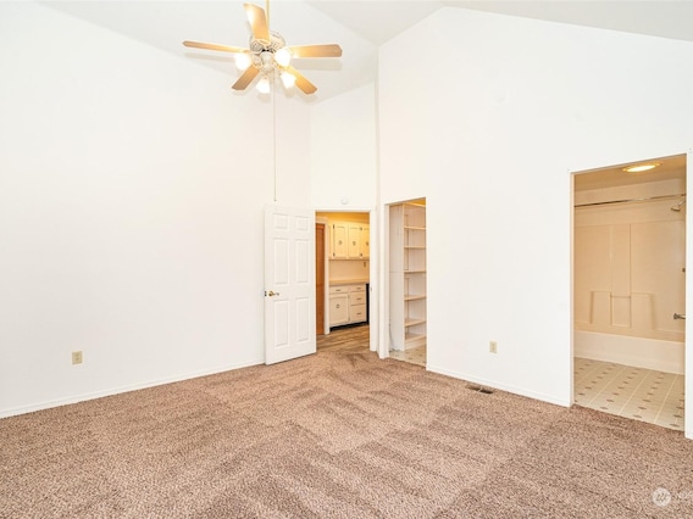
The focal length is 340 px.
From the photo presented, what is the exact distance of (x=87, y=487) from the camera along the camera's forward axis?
2.05 meters

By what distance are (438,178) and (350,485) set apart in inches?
124

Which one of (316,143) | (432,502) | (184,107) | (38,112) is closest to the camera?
(432,502)

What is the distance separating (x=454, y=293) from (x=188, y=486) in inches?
116

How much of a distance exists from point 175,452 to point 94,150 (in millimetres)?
2899

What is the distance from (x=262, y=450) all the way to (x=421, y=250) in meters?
4.13

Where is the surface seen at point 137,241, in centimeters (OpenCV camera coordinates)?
(-219, -19, 364)

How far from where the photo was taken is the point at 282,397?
131 inches

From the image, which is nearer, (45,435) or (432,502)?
(432,502)

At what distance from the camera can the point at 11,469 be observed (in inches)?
88.6

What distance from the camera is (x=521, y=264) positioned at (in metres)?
3.28

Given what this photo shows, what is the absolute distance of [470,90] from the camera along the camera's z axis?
3603mm

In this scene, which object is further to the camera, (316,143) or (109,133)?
(316,143)

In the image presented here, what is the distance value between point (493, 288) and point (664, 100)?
1963mm

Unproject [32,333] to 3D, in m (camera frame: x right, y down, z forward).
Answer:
(-2.79, 0.66, 3.10)

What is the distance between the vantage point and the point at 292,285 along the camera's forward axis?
4679 millimetres

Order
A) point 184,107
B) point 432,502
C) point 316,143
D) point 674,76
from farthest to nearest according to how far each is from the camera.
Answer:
point 316,143 > point 184,107 > point 674,76 > point 432,502

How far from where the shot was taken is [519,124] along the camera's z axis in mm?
3253

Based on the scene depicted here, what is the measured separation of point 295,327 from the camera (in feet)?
15.3

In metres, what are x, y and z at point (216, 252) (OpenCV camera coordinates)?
(-1.57, -0.08, 4.18)

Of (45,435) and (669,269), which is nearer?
(45,435)

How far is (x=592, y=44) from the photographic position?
279cm

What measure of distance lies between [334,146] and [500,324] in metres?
3.36
